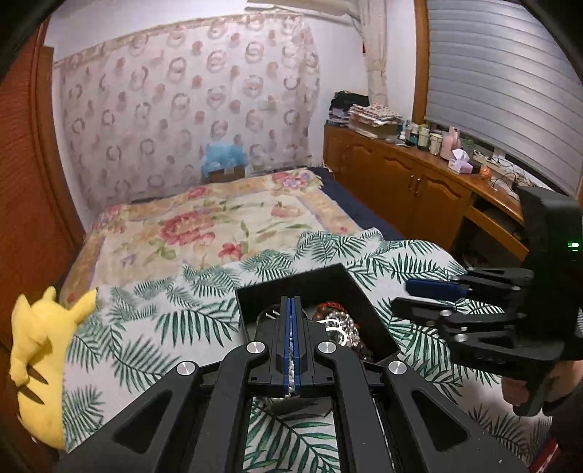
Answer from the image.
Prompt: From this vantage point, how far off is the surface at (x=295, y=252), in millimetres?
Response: The surface at (x=295, y=252) appears at a camera distance of 697 mm.

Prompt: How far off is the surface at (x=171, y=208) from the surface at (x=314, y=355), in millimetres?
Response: The estimated distance from the surface at (x=171, y=208) to the surface at (x=314, y=355) is 1215 mm.

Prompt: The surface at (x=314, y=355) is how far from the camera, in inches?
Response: The camera is separated from the surface at (x=314, y=355) by 3.1 in.

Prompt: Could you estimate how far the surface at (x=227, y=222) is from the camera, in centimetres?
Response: The distance from the camera to the surface at (x=227, y=222) is 97.3 cm.

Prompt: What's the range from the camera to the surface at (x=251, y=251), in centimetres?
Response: From the lens, the surface at (x=251, y=251) is about 81.6 cm away.

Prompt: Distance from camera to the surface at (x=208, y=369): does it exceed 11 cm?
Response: no

